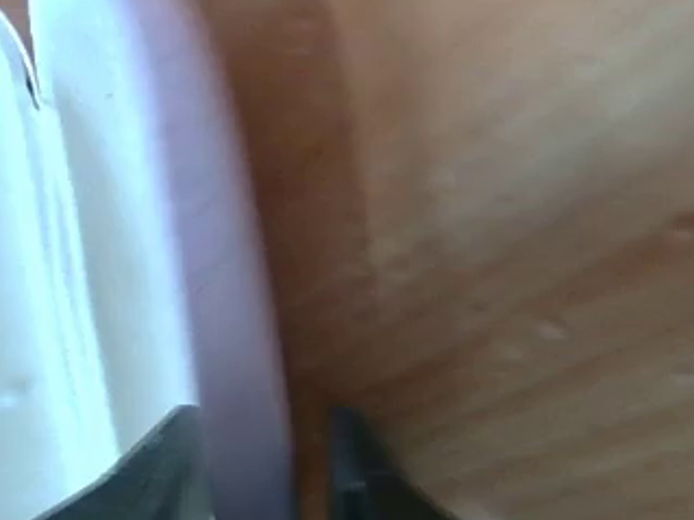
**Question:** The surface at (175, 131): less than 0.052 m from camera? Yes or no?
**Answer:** No

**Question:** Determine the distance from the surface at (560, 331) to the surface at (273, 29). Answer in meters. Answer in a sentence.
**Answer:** In the real scene, the surface at (560, 331) and the surface at (273, 29) are separated by 0.060 m, point to point.

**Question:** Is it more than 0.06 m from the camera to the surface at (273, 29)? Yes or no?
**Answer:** Yes

